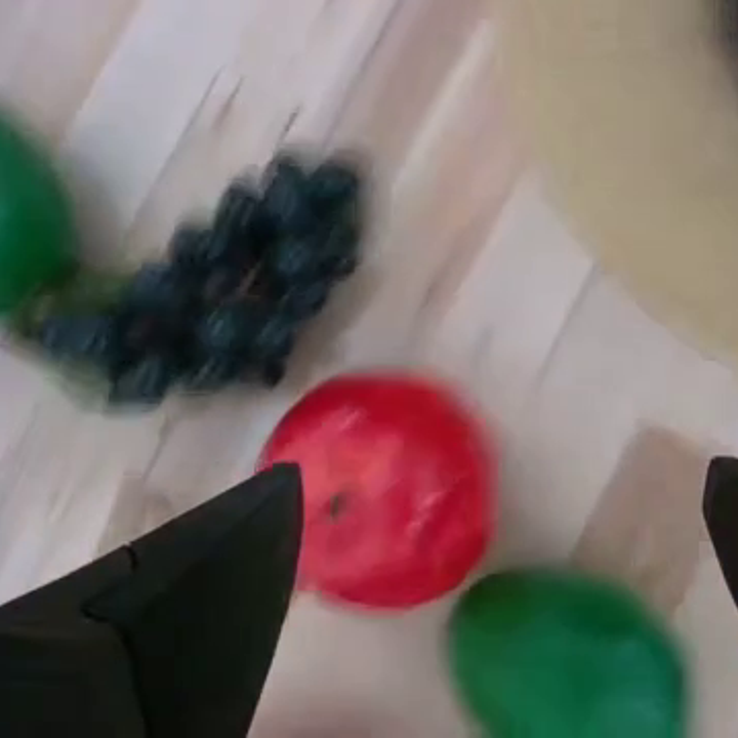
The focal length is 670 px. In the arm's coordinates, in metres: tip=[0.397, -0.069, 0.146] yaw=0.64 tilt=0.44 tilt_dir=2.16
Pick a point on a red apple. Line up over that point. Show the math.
Red apple: at (382, 488)
Spot straight below the gripper: (469, 467)
Offset right in the picture: about -0.027 m
Offset up in the picture: about -0.006 m
Picture right, in the arm's axes = (cos(yaw), sin(yaw)) = (cos(0.64), sin(0.64)) = (0.802, 0.597)
Picture up, in the arm's axes = (-sin(yaw), cos(yaw)) = (-0.597, 0.802)
Move = offset right * picture right + offset up * picture up = -0.027 * (0.802, 0.597) + (-0.006) * (-0.597, 0.802) = (-0.018, -0.021) m
New position = tip + move = (0.397, -0.069) + (-0.018, -0.021) = (0.379, -0.090) m
Distance to move = sqrt((-0.018)^2 + (-0.021)^2) = 0.028 m
Lined up before moving (within 0.02 m)? 0.028 >= 0.02, so no
